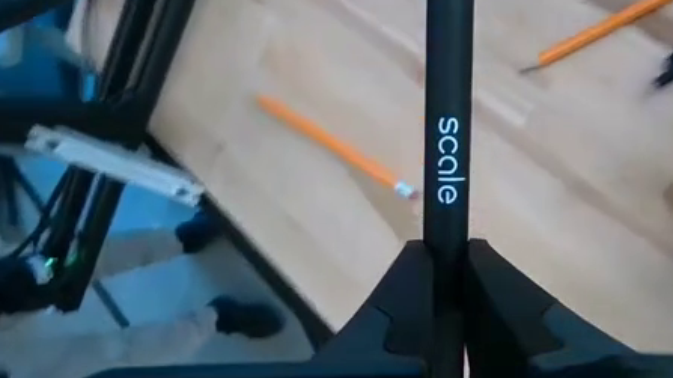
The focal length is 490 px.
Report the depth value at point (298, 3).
About 41.5 centimetres.
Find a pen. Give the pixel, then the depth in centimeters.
(449, 88), 9.4 centimetres
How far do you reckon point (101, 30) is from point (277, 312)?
About 120.9 centimetres.
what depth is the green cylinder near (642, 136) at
I can't spot any green cylinder.
